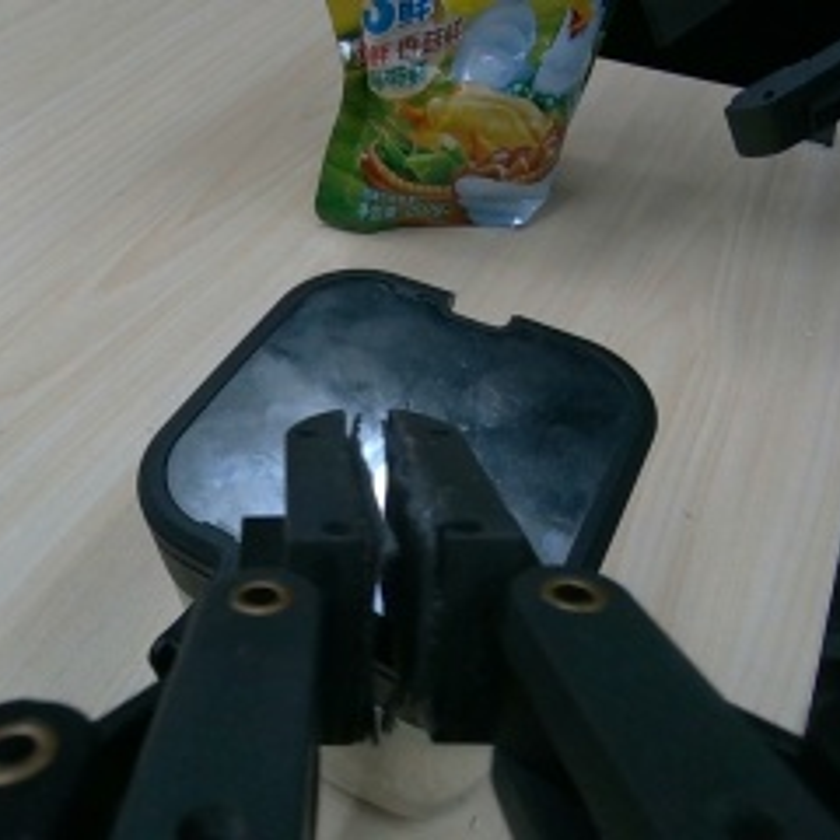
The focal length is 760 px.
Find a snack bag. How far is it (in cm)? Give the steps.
Position in the image: (463, 68)
Opposite edges: (341, 115), (572, 115)
Size in pixels = 572 - 341 = 231 px
Physical size ≈ 8.5 cm
Distance = focal length * physical size / size in pixels = 760 * 8.5 / 231 = 28.0 cm
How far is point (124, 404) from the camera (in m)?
0.25
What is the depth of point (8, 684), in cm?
19.3
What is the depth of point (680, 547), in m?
0.21
